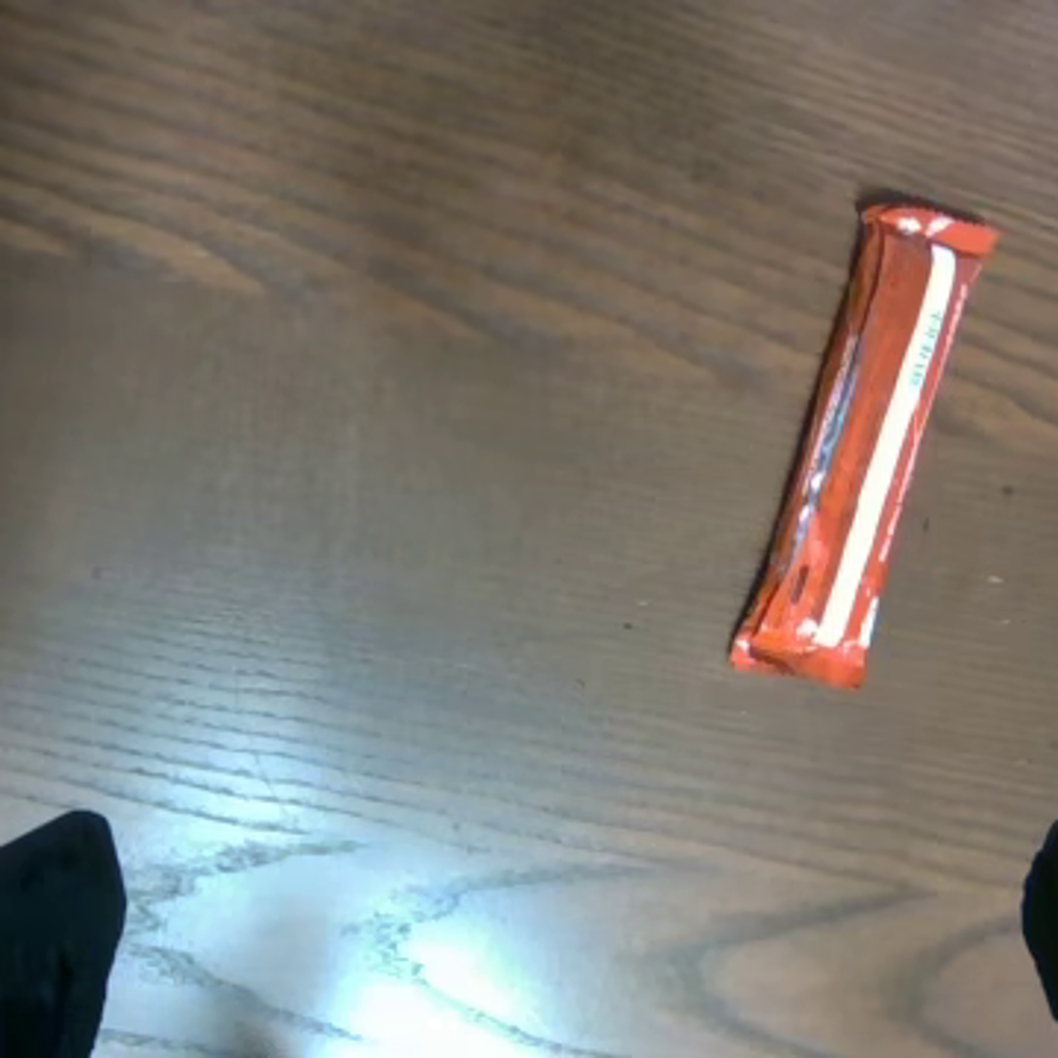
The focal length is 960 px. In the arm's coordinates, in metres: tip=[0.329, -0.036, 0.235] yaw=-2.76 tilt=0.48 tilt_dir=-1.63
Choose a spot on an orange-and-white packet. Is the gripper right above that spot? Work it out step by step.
Orange-and-white packet: at (806, 630)
Spot straight below the gripper: (411, 609)
Gap right in the image ≈ 0.141 m
Gap up in the image ≈ -0.007 m
Image right, in the arm's axes = (cos(yaw), sin(yaw)) = (cos(-2.76), sin(-2.76)) = (-0.928, -0.372)
Image up, in the arm's axes = (-sin(yaw), cos(yaw)) = (0.372, -0.928)
Move = gap right · image right + gap up · image up = 0.141 · (-0.928, -0.372) + (-0.007) · (0.372, -0.928) = (-0.133, -0.046) m
New position = tip + move = (0.329, -0.036) + (-0.133, -0.046) = (0.196, -0.082) m
Length of the move = √((-0.133)² + (-0.046)²) = 0.141 m
Lined up (within 0.02 m)? 0.141 ≥ 0.02, so no
